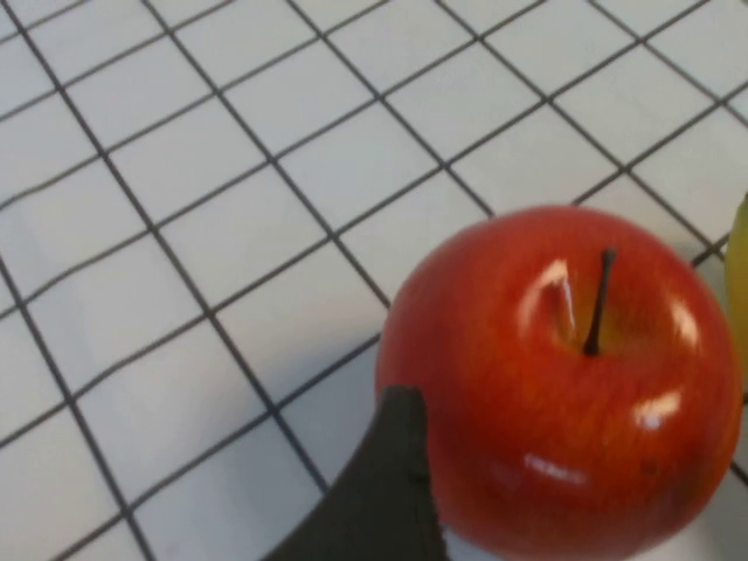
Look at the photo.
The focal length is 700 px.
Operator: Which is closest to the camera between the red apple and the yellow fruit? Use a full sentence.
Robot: Between the red apple and the yellow fruit, the one closer to the camera is the red apple.
